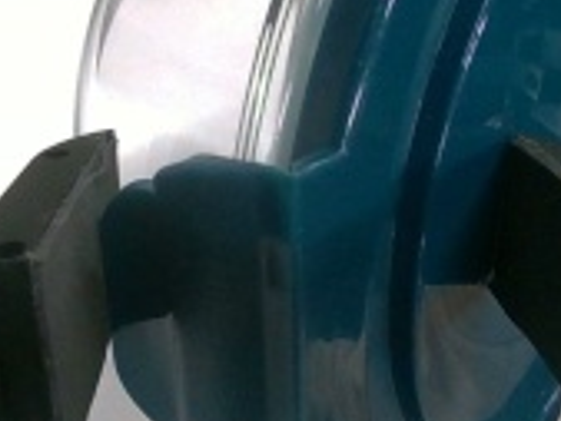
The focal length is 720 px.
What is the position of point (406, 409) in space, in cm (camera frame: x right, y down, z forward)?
(1.9, 3.1, 11.2)

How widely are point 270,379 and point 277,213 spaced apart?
2.2 centimetres

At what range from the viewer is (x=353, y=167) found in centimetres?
8.6

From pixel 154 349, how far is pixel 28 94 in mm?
119

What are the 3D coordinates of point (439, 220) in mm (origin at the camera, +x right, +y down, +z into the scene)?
(23, 1, 103)

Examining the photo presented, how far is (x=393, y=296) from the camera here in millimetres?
99

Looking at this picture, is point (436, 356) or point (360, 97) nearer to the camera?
point (360, 97)

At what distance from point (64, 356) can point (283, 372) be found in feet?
0.085

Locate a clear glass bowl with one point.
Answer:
[204,41]

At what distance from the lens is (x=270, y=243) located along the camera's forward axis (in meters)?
0.083

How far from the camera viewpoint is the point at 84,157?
0.322ft

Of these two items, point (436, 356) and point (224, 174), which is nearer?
point (224, 174)

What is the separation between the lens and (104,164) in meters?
0.101

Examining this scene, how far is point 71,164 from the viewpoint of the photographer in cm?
9.6

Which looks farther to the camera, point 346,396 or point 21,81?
point 21,81

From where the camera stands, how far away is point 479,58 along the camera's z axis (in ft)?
0.333

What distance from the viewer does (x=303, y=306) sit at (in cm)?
8.5

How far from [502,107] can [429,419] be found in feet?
0.169
